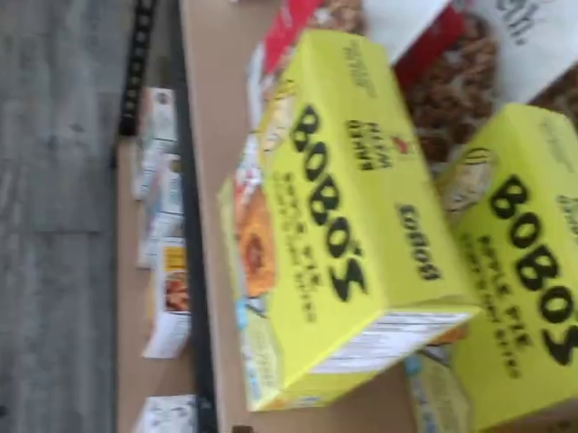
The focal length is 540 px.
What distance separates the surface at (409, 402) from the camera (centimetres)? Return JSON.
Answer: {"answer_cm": 35.4}
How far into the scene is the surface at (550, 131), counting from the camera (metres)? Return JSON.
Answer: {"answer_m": 0.299}
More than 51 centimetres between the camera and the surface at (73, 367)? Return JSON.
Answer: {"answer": true}
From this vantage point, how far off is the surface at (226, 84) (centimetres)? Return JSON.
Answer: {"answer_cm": 45.5}
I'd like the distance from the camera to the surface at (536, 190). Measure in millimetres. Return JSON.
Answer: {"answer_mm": 277}
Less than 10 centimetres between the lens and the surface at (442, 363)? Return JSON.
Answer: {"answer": false}
